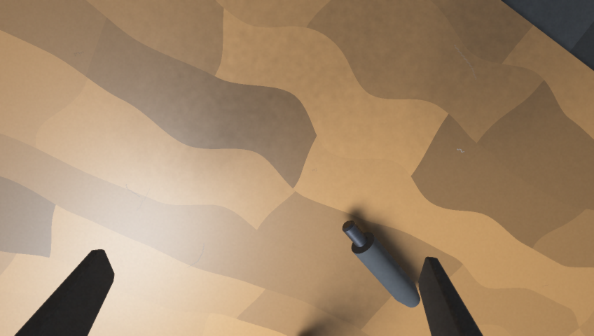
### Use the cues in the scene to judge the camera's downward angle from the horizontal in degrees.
66

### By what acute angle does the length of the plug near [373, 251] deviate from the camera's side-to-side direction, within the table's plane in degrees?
52

